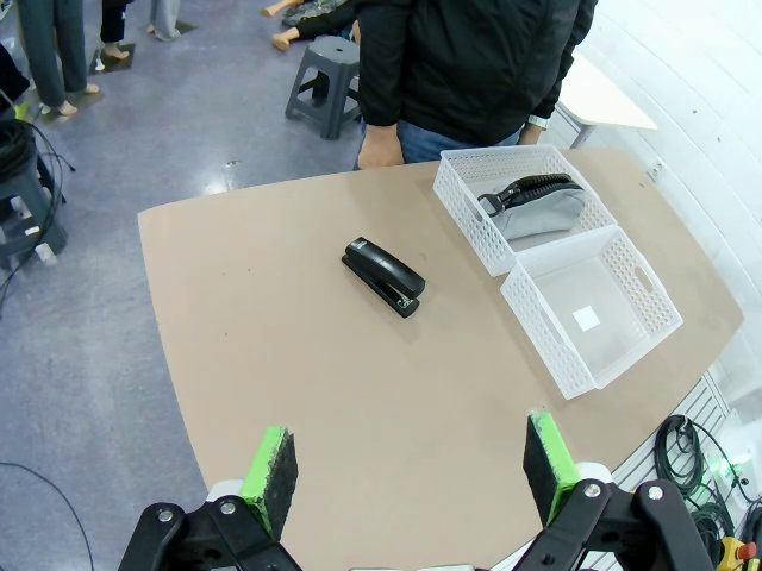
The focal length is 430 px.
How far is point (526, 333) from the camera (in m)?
0.602
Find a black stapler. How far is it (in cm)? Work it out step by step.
Position in the image: (383, 277)
Edges: (371, 288), (398, 259)
Size in the image = sqrt((398 - 371)**2 + (288 - 259)**2) = 40 px
Real size ~ 5.4 cm
Distance from the camera = focal length * real size / size in the image = 430 * 5.4 / 40 = 58.0 cm
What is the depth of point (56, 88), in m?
1.538
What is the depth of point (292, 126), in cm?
204.1
